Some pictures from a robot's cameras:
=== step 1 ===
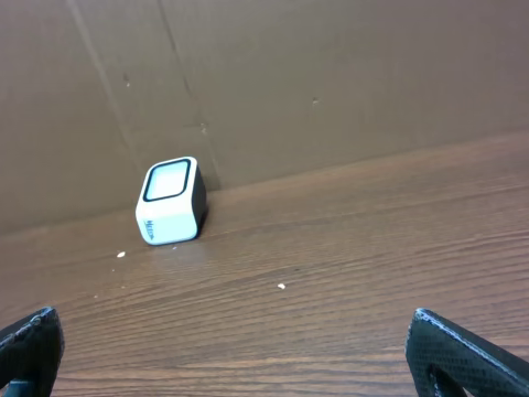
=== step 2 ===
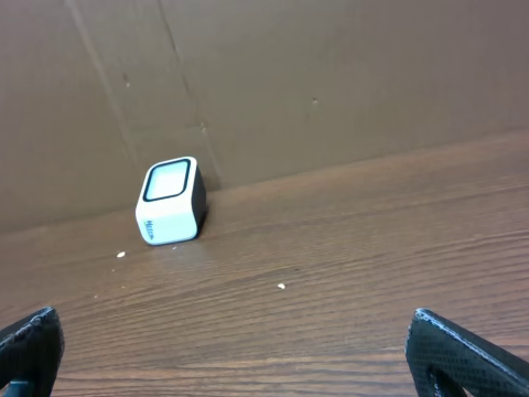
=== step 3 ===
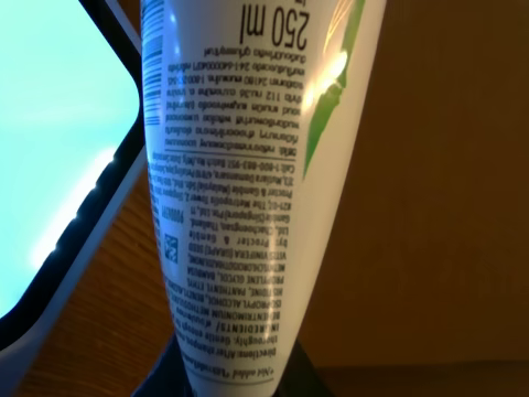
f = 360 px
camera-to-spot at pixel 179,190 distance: 61 mm.
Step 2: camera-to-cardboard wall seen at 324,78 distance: 565 mm.
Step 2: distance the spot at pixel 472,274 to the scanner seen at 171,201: 370 mm.
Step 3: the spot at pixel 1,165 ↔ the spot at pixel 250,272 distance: 55 mm.
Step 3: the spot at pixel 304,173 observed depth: 63 mm.
